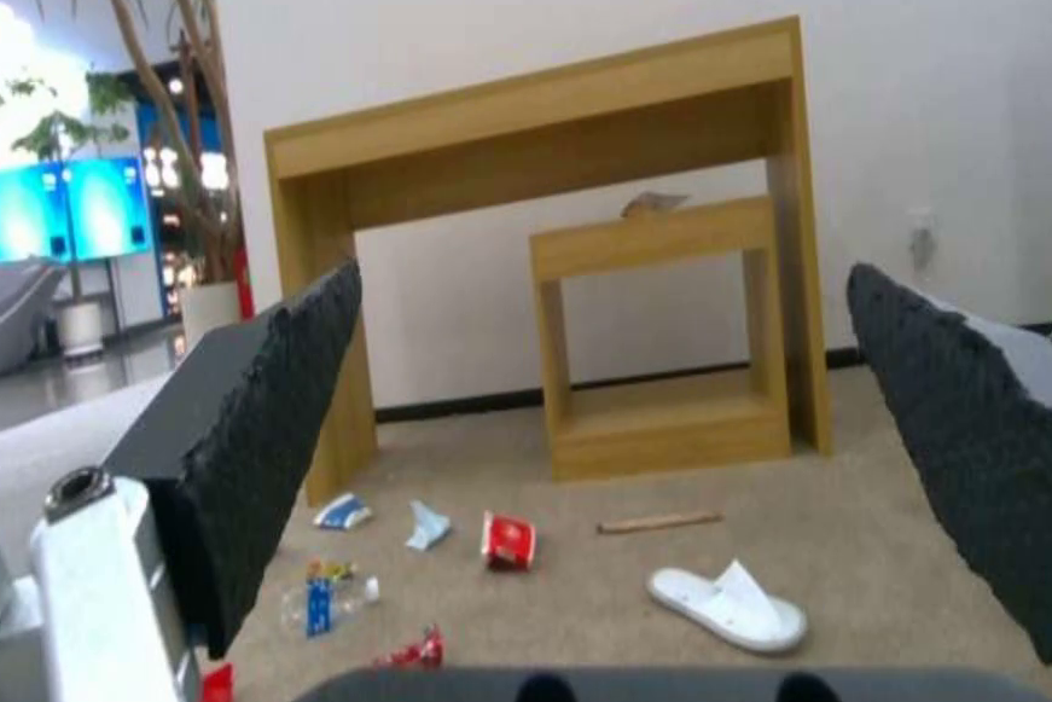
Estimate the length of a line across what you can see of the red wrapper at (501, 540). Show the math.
Actual size: about 10.5 cm
Edge pixels: (482, 538), (535, 544)
Size in pixels = sqrt((535 - 482)^2 + (544 - 538)^2) = 53 px
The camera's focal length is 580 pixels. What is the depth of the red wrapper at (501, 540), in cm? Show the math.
Distance = focal length * actual size / size in pixels = 580 * 10.5 / 53 = 114.9 cm
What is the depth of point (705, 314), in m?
2.017
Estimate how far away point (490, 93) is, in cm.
146.1
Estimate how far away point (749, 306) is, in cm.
160.0
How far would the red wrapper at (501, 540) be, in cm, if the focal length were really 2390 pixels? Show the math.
Distance = focal length * actual size / size in pixels = 2390 * 10.5 / 53 = 473.5 cm
